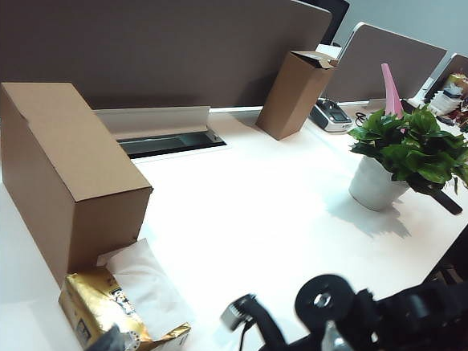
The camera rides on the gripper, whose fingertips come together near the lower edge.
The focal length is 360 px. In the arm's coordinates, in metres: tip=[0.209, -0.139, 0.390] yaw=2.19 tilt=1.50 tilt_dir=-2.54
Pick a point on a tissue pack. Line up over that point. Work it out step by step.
Tissue pack: at (95, 303)
Where the gripper would land: below the image
Offset right in the image ≈ -0.088 m
Offset up in the image ≈ 0.224 m
Image right, in the arm's axes = (cos(yaw), sin(yaw)) = (cos(2.19), sin(2.19)) = (-0.580, 0.814)
Image up, in the arm's axes = (-sin(yaw), cos(yaw)) = (-0.814, -0.580)
Move = offset right * image right + offset up * image up = -0.088 * (-0.580, 0.814) + 0.224 * (-0.814, -0.580) = (-0.131, -0.202) m
New position = tip + move = (0.209, -0.139) + (-0.131, -0.202) = (0.078, -0.341) m
Length of the move = sqrt((-0.131)^2 + (-0.202)^2) = 0.241 m
Already lined up (within 0.02 m)? 0.241 >= 0.02, so no
